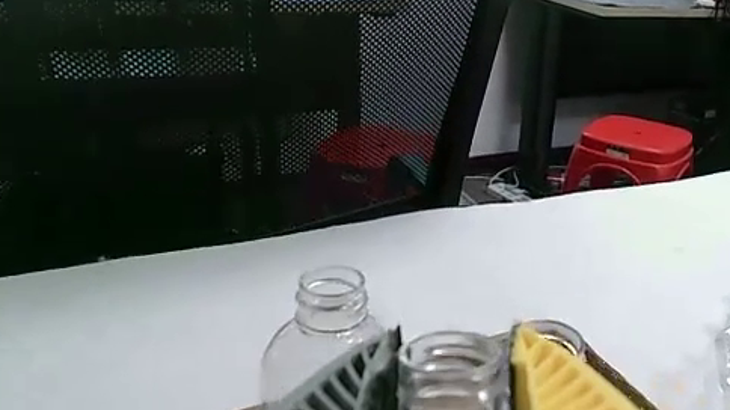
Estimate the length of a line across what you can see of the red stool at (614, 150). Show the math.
Physical size ~ 30.0 cm
Endpoints: (570, 155), (691, 142)
Apparent size = sqrt((691 - 570)**2 + (155 - 142)**2) = 122 px
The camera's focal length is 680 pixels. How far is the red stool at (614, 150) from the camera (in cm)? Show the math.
Distance = focal length * physical size / apparent size = 680 * 30.0 / 122 = 167.2 cm
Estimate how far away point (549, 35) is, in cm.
219.1
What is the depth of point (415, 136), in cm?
55.7
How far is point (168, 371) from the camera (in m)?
0.30
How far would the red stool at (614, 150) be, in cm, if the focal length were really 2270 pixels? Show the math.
Distance = focal length * physical size / apparent size = 2270 * 30.0 / 122 = 558.2 cm
